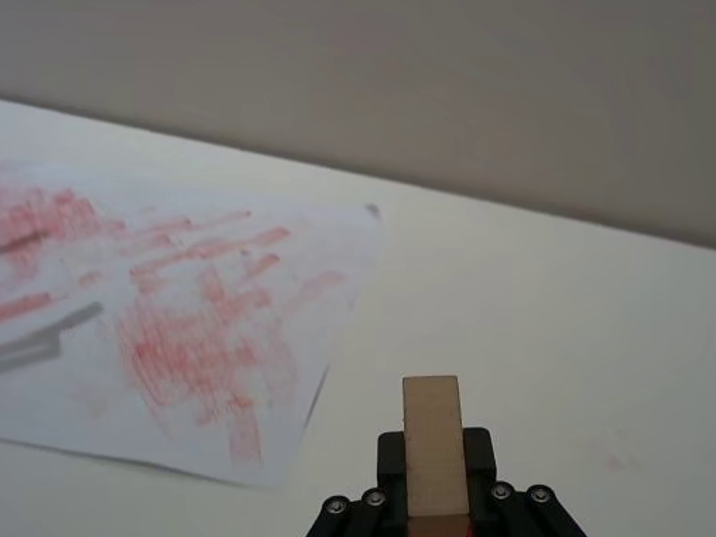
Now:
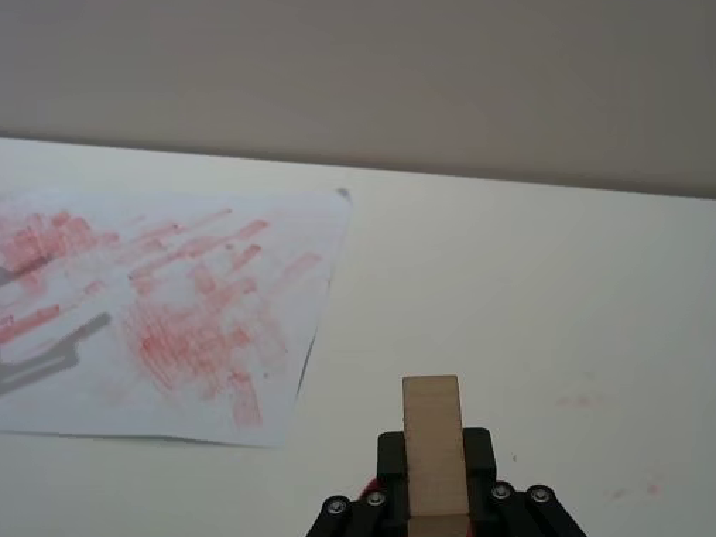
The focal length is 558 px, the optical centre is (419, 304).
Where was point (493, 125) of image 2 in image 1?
[543, 158]
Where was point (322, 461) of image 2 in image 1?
hidden
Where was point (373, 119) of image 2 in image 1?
[415, 135]
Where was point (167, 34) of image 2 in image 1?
[207, 17]
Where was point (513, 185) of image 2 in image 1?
[555, 225]
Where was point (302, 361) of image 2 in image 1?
[313, 391]
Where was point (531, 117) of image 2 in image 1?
[585, 156]
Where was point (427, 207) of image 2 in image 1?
[462, 236]
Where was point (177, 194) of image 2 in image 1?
[193, 187]
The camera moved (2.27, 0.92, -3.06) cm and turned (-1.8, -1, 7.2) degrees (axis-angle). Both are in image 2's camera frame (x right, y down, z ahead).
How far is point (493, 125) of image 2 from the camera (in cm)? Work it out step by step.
Match in image 1: (543, 158)
Lens distortion: small
With the camera's turn undone = (543, 158) rotated by (1.8, 1, -7.2) degrees = (534, 123)
Shift in x = 534 − 493 = 41 px
Pixels from centre = 534 − 419 = 115 px
Depth = (focal length × move right − pixels from centre × move ahead) / shift = (558 × 2.27 − 115 × (-3.06)) / 41 = (1266.66 − (-351.9)) / 41 = 1618.56 / 41 = 39.5 cm
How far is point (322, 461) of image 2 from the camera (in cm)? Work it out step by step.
Match in image 1: hidden, so can't triangulate
Depth ≈ 27.0 cm
